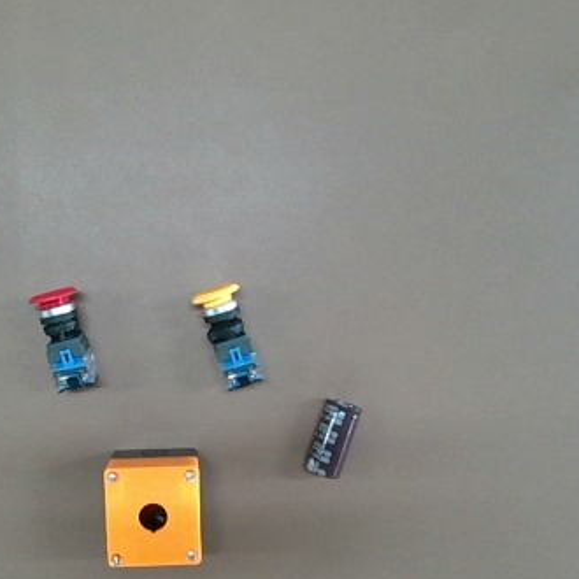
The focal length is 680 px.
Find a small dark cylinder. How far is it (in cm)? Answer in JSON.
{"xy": [332, 437], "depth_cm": 55.3}
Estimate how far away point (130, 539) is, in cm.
52.0
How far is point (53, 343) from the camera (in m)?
0.533
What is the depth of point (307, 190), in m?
0.553
